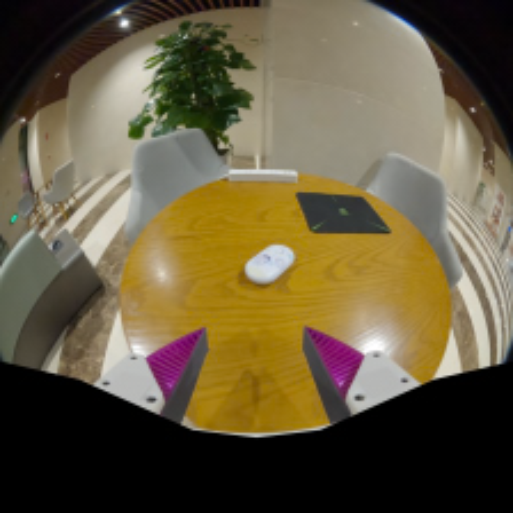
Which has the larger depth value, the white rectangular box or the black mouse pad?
white rectangular box
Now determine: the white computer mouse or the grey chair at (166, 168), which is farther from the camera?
grey chair
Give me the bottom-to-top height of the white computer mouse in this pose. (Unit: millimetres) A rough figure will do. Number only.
23
